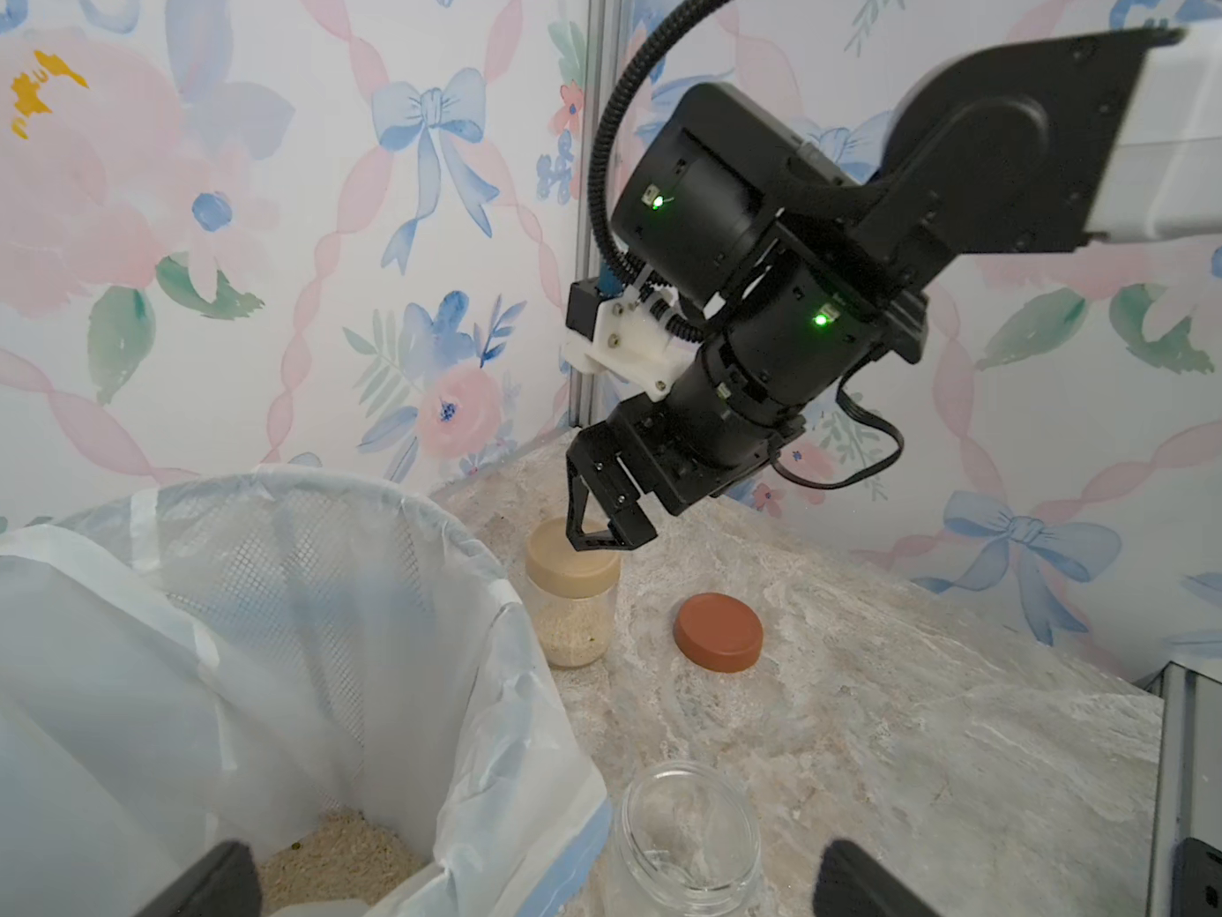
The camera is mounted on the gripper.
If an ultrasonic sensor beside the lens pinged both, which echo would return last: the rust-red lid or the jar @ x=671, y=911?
The rust-red lid
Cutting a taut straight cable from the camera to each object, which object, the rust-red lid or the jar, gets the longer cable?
The rust-red lid
